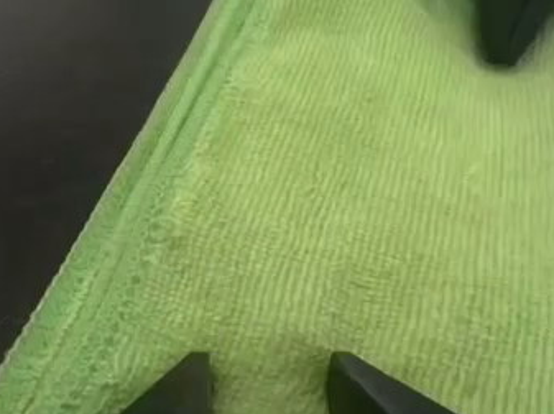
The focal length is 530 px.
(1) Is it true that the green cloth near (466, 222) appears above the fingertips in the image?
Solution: Yes
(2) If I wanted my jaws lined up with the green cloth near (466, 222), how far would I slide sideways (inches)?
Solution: Right: 2.0 in
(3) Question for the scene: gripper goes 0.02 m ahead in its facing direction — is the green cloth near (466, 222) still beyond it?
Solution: Yes
